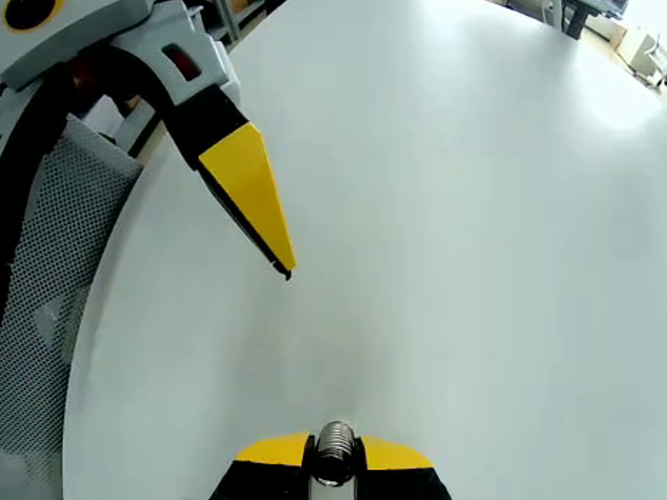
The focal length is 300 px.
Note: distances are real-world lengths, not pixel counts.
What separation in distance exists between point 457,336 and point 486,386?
3.3cm

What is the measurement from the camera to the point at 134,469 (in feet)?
0.41

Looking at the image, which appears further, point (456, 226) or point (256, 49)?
point (256, 49)

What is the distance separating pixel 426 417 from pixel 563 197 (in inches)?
7.34

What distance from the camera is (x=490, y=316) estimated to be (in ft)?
0.50

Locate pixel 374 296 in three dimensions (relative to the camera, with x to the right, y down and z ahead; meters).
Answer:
(0.022, 0.025, 0.160)

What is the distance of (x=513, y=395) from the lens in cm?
13.3

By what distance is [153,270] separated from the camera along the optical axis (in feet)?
0.58

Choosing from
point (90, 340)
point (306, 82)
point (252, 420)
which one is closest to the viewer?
point (252, 420)

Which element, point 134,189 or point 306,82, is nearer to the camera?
point 134,189

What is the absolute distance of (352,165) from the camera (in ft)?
0.64

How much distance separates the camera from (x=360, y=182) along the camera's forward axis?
0.19 metres

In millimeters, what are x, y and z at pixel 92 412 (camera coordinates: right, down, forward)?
(-171, 106, 139)

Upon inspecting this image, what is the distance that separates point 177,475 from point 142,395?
0.05 m

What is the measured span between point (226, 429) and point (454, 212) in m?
0.18

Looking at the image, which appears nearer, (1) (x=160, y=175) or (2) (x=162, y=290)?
(2) (x=162, y=290)

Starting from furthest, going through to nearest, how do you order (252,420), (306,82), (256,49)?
(256,49)
(306,82)
(252,420)

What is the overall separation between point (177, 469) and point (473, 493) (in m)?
0.17

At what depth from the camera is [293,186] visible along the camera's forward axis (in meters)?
0.19

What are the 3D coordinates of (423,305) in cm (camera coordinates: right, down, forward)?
(4.9, 2.9, 15.6)

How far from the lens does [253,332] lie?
6.15 inches

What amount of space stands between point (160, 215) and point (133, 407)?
0.439 feet

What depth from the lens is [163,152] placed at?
0.22 metres
